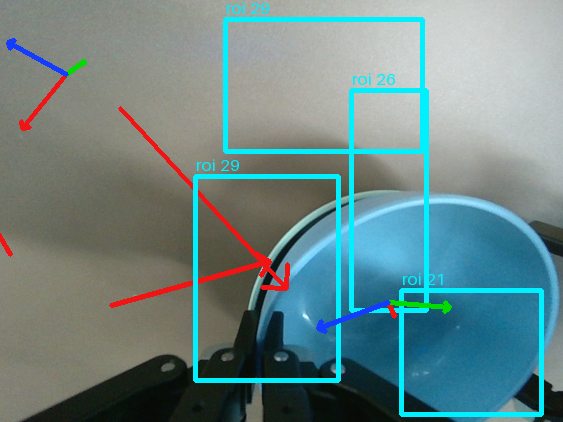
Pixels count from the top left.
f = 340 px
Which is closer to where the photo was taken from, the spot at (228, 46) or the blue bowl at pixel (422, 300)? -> the spot at (228, 46)
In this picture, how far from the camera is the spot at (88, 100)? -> about 165 mm
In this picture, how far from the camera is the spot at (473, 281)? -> about 180 mm
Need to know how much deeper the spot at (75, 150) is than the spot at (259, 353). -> about 41 mm
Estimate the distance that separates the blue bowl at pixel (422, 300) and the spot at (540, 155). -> about 108 mm
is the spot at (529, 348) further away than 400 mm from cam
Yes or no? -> no
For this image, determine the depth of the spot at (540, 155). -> about 195 mm
